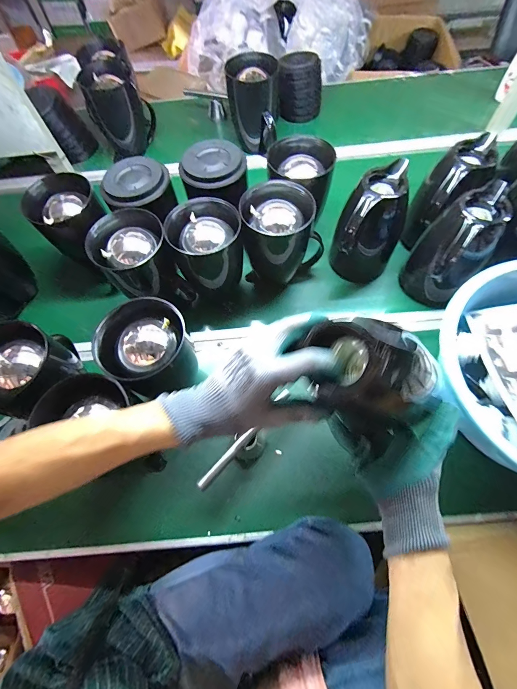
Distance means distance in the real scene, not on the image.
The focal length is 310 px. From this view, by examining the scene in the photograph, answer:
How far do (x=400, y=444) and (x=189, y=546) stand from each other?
356 millimetres

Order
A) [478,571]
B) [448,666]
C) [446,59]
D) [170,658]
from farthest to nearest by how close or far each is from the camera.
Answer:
[446,59]
[478,571]
[170,658]
[448,666]

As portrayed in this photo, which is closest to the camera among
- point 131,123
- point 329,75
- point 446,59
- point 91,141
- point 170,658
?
point 170,658

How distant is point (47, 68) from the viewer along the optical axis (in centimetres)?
112.1

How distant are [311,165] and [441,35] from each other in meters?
1.437

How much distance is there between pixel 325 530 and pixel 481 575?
30.2 centimetres

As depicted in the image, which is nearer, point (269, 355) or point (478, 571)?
point (269, 355)

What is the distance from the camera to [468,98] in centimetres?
92.1

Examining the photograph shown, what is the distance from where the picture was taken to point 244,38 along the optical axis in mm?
1358

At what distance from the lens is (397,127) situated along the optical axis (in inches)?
35.75

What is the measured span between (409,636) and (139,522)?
1.323 feet

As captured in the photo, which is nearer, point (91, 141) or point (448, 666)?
point (448, 666)

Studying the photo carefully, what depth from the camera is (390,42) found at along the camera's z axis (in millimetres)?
1420

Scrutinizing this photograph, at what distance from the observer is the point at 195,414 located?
0.970 ft

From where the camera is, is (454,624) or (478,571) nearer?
(454,624)

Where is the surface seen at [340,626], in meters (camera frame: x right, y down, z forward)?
(0.093, 0.319, 0.345)

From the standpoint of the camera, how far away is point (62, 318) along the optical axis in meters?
0.687

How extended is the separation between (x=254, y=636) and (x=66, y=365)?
0.517m

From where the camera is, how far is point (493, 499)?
484 mm

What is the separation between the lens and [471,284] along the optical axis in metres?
0.501

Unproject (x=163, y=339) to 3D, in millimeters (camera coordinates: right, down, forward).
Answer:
(-146, -7, 466)

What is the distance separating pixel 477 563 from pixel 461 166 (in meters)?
0.658

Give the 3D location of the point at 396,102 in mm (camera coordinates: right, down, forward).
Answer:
(395, -697, 882)
